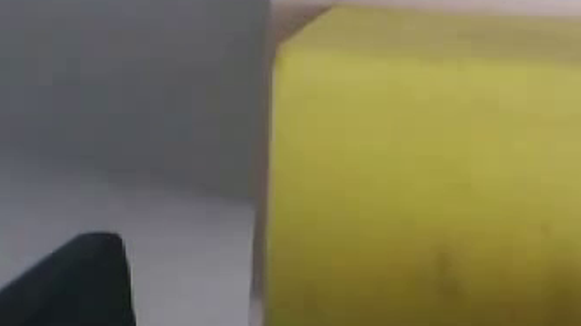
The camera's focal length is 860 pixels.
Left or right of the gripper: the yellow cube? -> right
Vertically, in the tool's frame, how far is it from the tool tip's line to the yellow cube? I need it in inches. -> up by 0.9 inches
